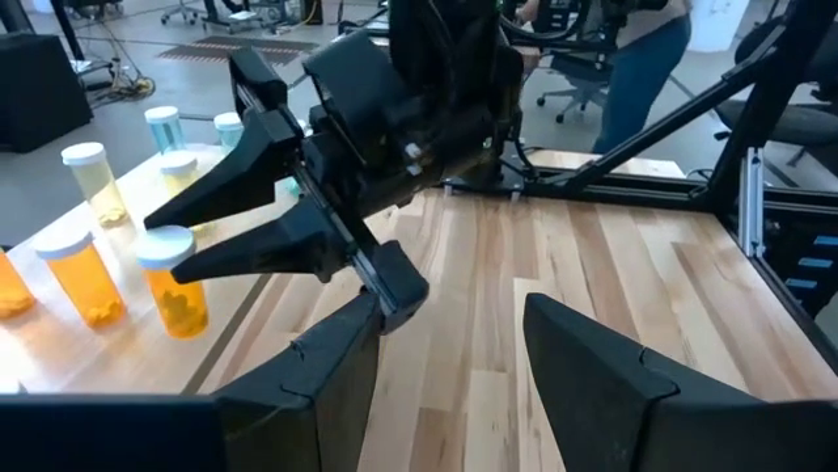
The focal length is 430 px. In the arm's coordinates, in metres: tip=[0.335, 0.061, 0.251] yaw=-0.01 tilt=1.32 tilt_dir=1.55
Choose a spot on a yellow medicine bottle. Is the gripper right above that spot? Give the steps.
Yellow medicine bottle: pixel (66, 248)
Going straight down, the gripper lands: below the picture
Error right in the picture ≈ -0.198 m
Error up in the picture ≈ 0.102 m
Picture right, in the arm's axes = (cos(yaw), sin(yaw)) = (cos(-0.01), sin(-0.01)) = (1.000, -0.010)
Picture up, in the arm's axes = (-sin(yaw), cos(yaw)) = (0.010, 1.000)
Move = error right × picture right + error up × picture up = -0.198 × (1.000, -0.010) + 0.102 × (0.010, 1.000) = (-0.197, 0.104) m
Target = tip + move = (0.335, 0.061) + (-0.197, 0.104) = (0.138, 0.165) m
Distance to move = √((-0.197)² + 0.104²) = 0.223 m
Lined up (within 0.02 m)? 0.223 ≥ 0.02, so no
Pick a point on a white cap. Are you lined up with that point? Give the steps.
White cap: pixel (83, 155)
Going straight down, the gripper lands: below the picture
Error right in the picture ≈ -0.257 m
Error up in the picture ≈ 0.208 m
Picture right, in the arm's axes = (cos(yaw), sin(yaw)) = (cos(-0.01), sin(-0.01)) = (1.000, -0.010)
Picture up, in the arm's axes = (-sin(yaw), cos(yaw)) = (0.010, 1.000)
Move = error right × picture right + error up × picture up = -0.257 × (1.000, -0.010) + 0.208 × (0.010, 1.000) = (-0.255, 0.211) m
Target = tip + move = (0.335, 0.061) + (-0.255, 0.211) = (0.080, 0.272) m
Distance to move = √((-0.255)² + 0.211²) = 0.331 m
Lined up (within 0.02 m)? 0.331 ≥ 0.02, so no
